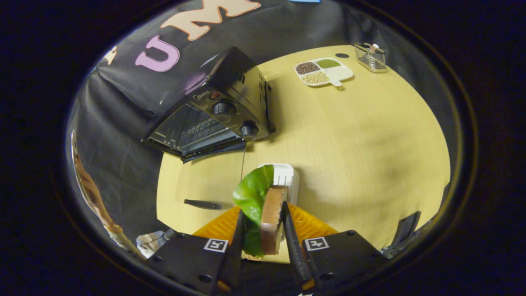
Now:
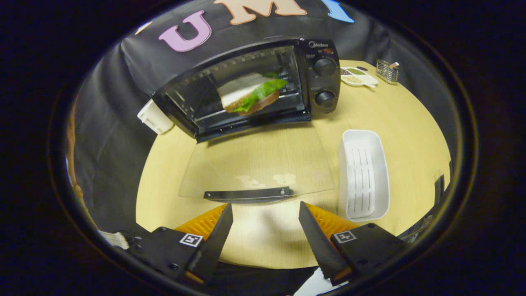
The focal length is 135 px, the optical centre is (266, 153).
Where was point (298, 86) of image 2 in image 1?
[224, 124]
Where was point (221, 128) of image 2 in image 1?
[194, 153]
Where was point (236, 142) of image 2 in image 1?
[206, 162]
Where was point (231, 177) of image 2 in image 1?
[203, 189]
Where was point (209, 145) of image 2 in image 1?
[192, 164]
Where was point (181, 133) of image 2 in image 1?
hidden
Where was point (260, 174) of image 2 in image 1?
[217, 189]
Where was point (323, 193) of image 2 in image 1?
hidden
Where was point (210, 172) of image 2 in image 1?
[193, 184]
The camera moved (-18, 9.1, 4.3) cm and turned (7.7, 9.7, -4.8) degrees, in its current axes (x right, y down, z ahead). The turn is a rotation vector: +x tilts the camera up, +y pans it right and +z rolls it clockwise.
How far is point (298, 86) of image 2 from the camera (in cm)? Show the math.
Match in image 1: (224, 124)
Lens distortion: too large to triangulate
Depth by eye ≈ 20.7 cm
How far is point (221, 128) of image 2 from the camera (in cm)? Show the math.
Match in image 1: (194, 153)
Lens distortion: too large to triangulate
Depth by eye ≈ 28.8 cm
